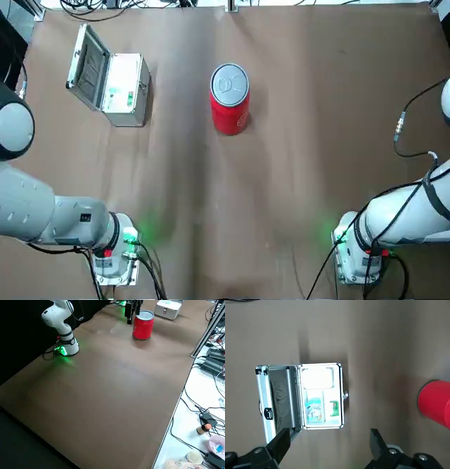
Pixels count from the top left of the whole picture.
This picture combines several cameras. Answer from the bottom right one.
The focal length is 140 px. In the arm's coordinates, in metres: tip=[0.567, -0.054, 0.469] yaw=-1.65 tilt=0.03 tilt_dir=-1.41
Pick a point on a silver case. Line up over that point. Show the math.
Silver case: pixel (303, 397)
Going straight down, the gripper lands at: (335, 388)
Offset right in the image ≈ -0.122 m
Offset up in the image ≈ -0.034 m
Image right, in the arm's axes = (cos(yaw), sin(yaw)) = (cos(-1.65), sin(-1.65)) = (-0.079, -0.997)
Image up, in the arm's axes = (-sin(yaw), cos(yaw)) = (0.997, -0.079)
Move = offset right × image right + offset up × image up = -0.122 × (-0.079, -0.997) + (-0.034) × (0.997, -0.079) = (-0.024, 0.124) m
Target = tip + move = (0.567, -0.054) + (-0.024, 0.124) = (0.543, 0.070) m
Length of the move = √((-0.024)² + 0.124²) = 0.126 m
Lined up before the move (within 0.02 m)? 0.126 ≥ 0.02, so no
